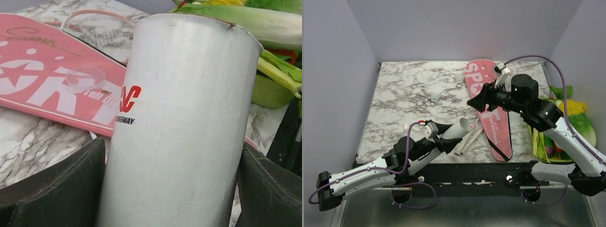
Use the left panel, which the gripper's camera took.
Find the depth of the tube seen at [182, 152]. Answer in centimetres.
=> That's 10.4 centimetres.
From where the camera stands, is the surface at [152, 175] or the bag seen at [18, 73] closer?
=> The surface at [152, 175] is closest.
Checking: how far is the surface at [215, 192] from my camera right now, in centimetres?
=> 10.7 centimetres from the camera.
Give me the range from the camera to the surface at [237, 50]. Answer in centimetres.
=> Roughly 10.9 centimetres from the viewpoint.
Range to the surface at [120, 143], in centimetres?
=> The surface at [120, 143] sits about 11.7 centimetres away.
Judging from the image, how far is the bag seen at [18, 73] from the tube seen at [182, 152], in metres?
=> Best guess: 0.479 metres.
